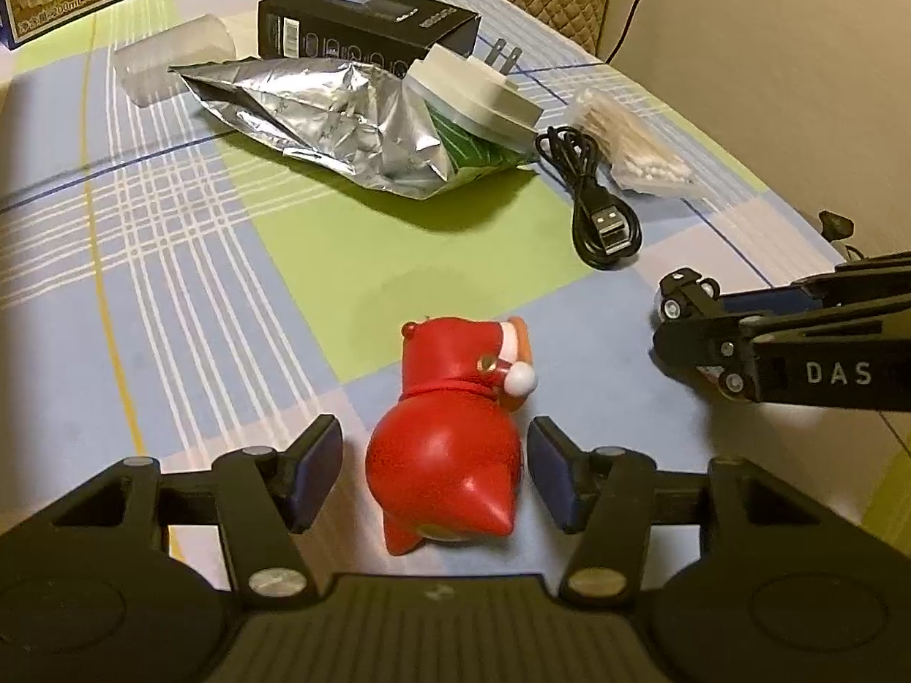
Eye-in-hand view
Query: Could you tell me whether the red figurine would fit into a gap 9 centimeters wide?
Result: yes
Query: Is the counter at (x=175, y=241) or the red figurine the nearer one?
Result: the red figurine
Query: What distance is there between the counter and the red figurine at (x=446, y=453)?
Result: 16.8 centimeters
